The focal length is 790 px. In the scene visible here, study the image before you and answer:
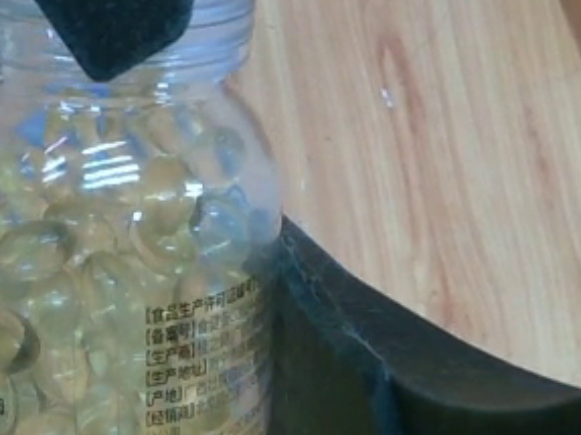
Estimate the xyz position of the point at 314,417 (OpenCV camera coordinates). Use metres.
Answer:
(0.002, 0.024, 0.099)

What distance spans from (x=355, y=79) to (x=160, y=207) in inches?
12.11

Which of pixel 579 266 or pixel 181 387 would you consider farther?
pixel 579 266

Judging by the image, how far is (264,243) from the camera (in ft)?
0.37

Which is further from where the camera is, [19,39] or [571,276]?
[571,276]

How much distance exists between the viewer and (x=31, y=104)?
3.88 inches

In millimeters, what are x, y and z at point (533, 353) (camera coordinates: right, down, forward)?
(119, 67, 432)

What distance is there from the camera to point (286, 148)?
0.37 m

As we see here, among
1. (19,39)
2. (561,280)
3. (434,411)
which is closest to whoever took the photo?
(434,411)

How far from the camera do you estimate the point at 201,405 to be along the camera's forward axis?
108mm

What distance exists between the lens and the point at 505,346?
0.42 meters

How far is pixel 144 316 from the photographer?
10.1 centimetres

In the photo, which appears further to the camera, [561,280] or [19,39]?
[561,280]

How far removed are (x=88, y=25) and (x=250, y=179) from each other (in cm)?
3.6

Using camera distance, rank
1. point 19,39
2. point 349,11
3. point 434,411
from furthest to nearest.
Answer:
1. point 349,11
2. point 19,39
3. point 434,411

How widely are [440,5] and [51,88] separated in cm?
35.6

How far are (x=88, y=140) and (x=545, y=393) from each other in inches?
2.30

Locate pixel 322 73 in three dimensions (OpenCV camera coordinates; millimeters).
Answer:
(15, -70, 387)

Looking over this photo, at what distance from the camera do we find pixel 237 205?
10.6 centimetres

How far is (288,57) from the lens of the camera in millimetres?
378

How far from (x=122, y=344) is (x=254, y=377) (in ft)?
0.07

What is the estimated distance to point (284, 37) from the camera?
378 mm
